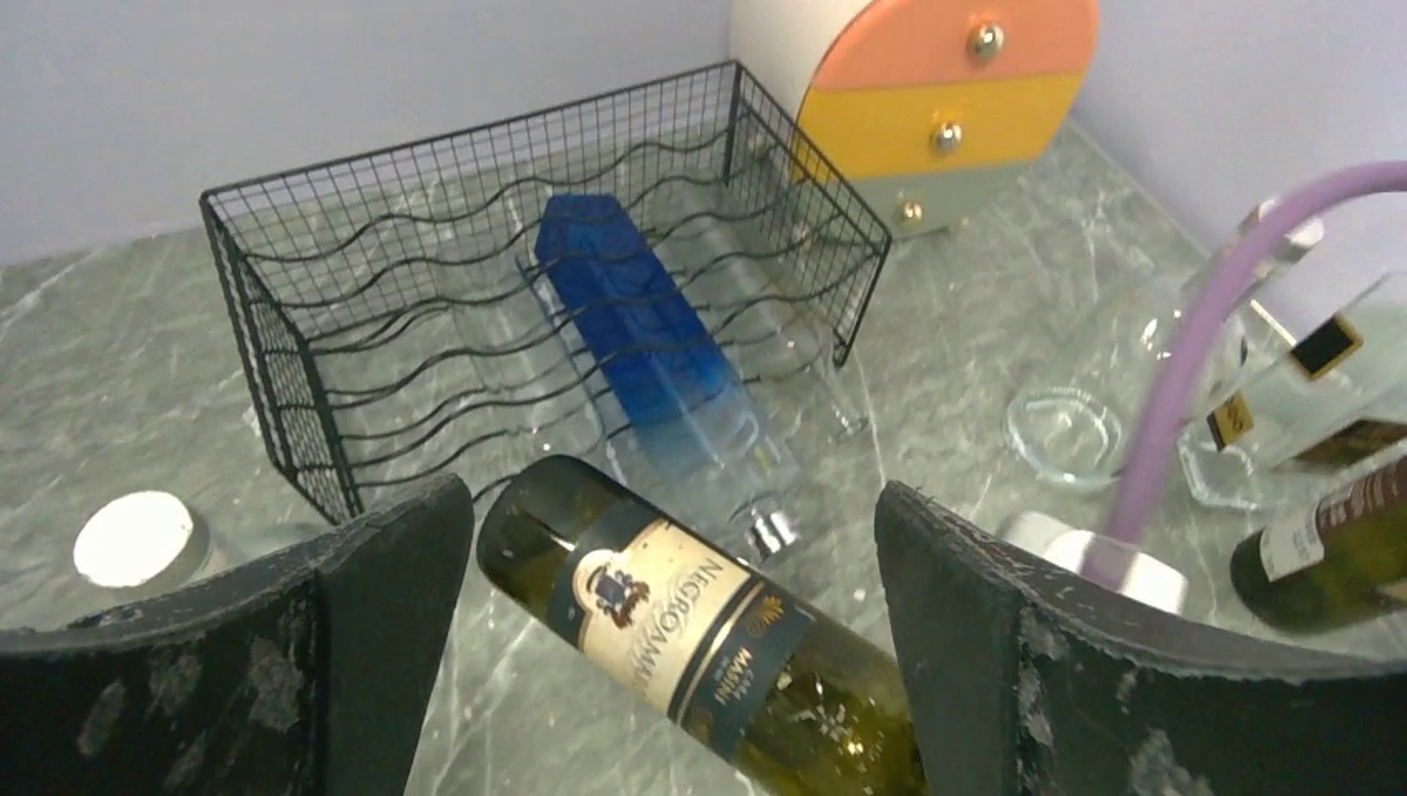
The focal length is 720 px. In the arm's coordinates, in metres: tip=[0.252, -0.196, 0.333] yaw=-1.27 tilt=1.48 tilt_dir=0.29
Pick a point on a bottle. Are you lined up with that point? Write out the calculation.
Bottle: pixel (764, 679)
Going straight down, the gripper lands at: (636, 684)
Offset right in the image ≈ 0.049 m
Offset up in the image ≈ -0.002 m
Image right, in the arm's axes = (cos(yaw), sin(yaw)) = (cos(-1.27), sin(-1.27)) = (0.296, -0.955)
Image up, in the arm's axes = (-sin(yaw), cos(yaw)) = (0.955, 0.296)
Move = offset right × image right + offset up × image up = 0.049 × (0.296, -0.955) + (-0.002) × (0.955, 0.296) = (0.013, -0.047) m
Target = tip + move = (0.252, -0.196) + (0.013, -0.047) = (0.265, -0.243) m
Length of the move = √(0.013² + (-0.047)²) = 0.049 m
Lined up (within 0.02 m)? 0.049 ≥ 0.02, so no
